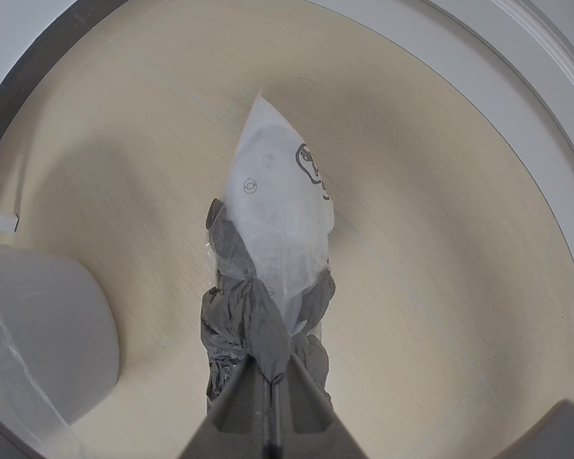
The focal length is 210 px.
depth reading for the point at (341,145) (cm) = 20.0
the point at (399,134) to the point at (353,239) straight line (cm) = 12.8
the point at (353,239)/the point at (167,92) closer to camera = point at (353,239)
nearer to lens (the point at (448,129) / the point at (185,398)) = point at (185,398)
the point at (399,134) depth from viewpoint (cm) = 20.4
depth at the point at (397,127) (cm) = 20.5
